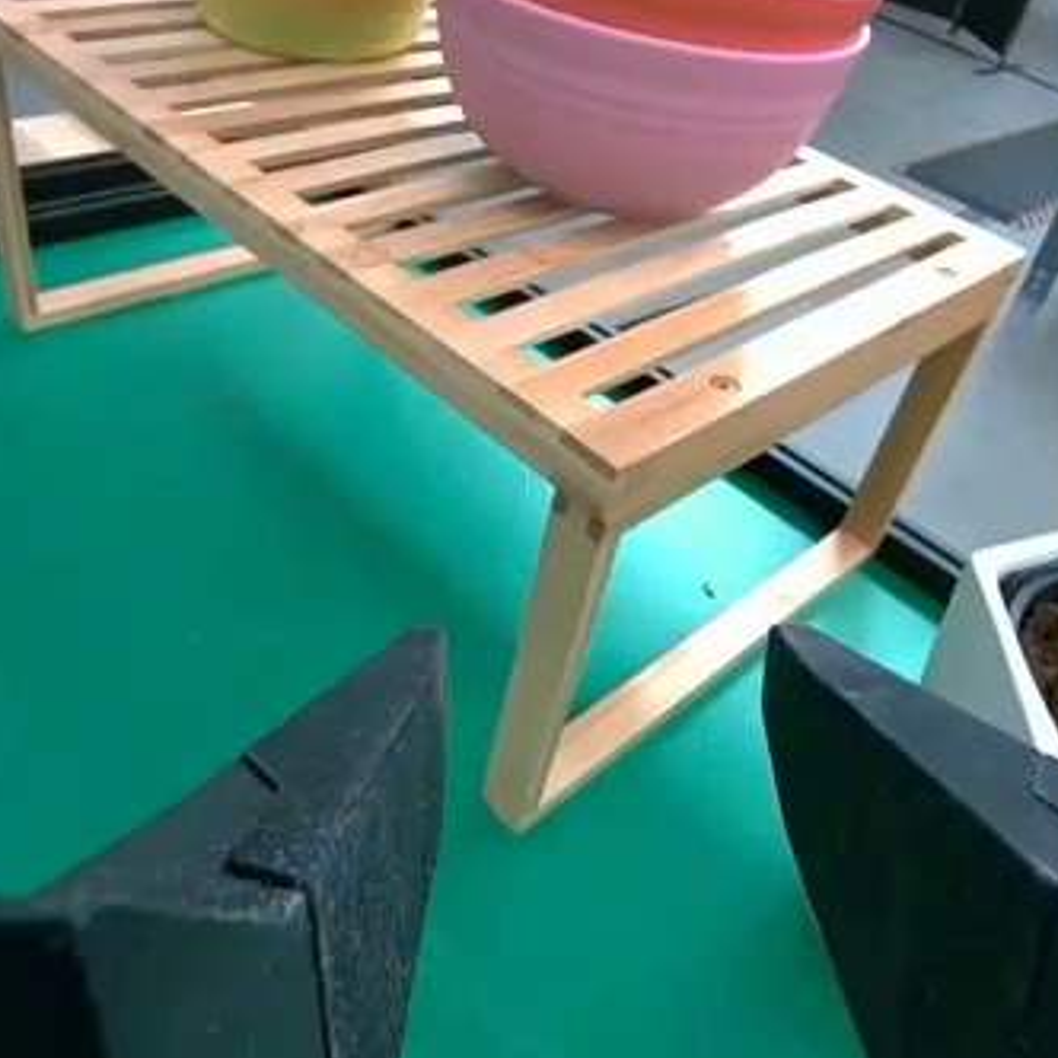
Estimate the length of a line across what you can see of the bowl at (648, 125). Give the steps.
True size ≈ 13.0 cm
Opposite edges: (443, 57), (807, 136)
Apparent size = √((807 - 443)² + (136 - 57)²) = 372 px
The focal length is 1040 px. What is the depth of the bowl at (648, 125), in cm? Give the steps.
Depth = focal length × true size / apparent size = 1040 × 13.0 / 372 = 36.3 cm
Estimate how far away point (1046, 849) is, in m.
0.063
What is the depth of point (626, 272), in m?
0.350
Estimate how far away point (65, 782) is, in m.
0.371
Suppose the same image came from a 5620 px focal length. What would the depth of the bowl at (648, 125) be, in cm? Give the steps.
Depth = focal length × true size / apparent size = 5620 × 13.0 / 372 = 196.4 cm
